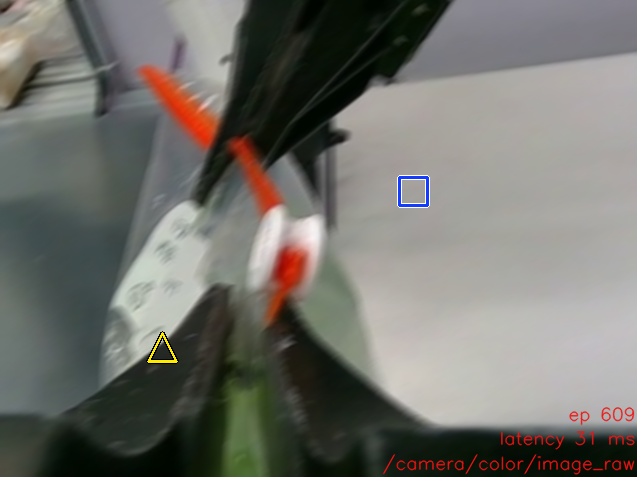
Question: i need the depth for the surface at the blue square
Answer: around 63.3 cm

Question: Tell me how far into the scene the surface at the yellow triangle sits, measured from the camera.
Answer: around 10.2 cm

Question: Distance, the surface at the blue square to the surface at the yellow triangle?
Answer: around 54.7 cm

